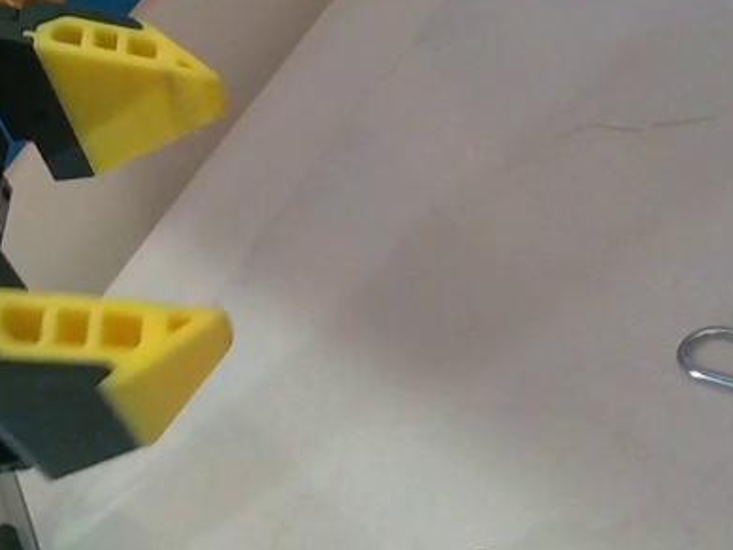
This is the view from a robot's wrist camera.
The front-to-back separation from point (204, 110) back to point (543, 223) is 121 millimeters.
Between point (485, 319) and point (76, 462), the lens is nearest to point (76, 462).
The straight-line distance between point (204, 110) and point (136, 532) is 294 millimeters.
